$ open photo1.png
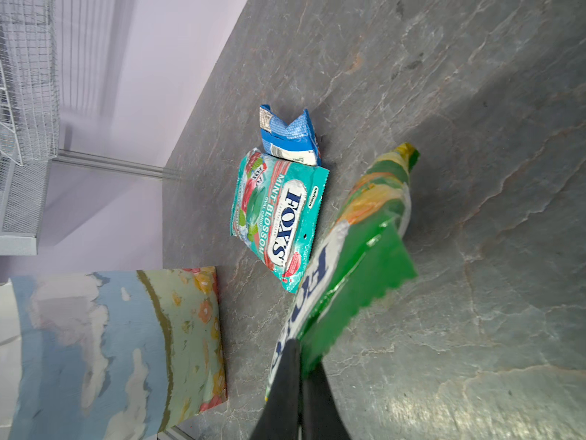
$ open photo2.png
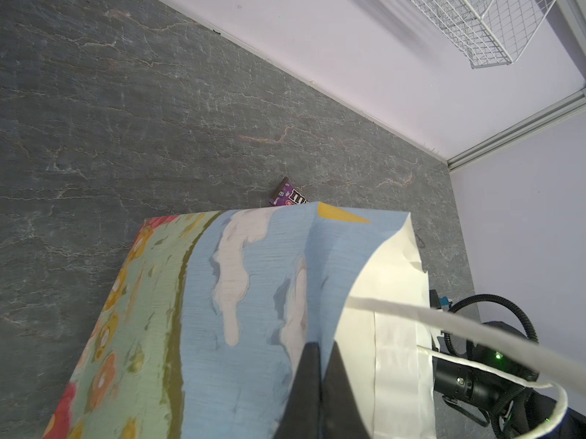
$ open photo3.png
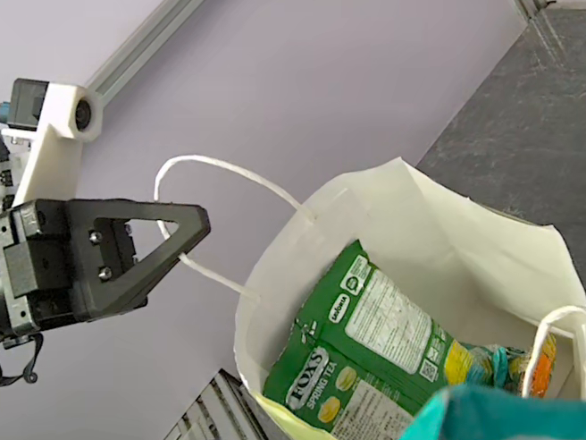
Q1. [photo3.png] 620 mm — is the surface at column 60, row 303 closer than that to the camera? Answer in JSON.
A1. {"result": true}

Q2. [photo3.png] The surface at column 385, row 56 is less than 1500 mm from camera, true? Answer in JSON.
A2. {"result": true}

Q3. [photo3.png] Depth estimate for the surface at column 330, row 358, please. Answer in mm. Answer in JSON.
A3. {"result_mm": 419}

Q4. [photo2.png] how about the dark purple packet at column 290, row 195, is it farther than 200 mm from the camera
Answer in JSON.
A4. {"result": true}

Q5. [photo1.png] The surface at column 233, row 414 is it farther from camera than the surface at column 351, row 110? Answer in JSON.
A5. {"result": true}

